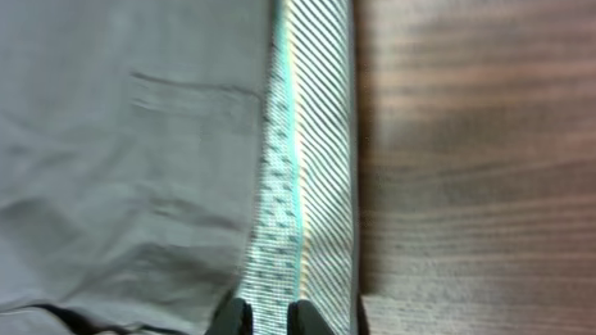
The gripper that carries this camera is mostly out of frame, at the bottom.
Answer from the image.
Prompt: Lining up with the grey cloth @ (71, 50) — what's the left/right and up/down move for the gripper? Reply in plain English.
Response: Lining up the fingers on the grey cloth @ (71, 50) means moving them 10.0 cm to the left and 3.9 cm up.

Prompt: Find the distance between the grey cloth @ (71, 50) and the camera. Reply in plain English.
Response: The distance from the camera to the grey cloth @ (71, 50) comes out to 20.8 cm.

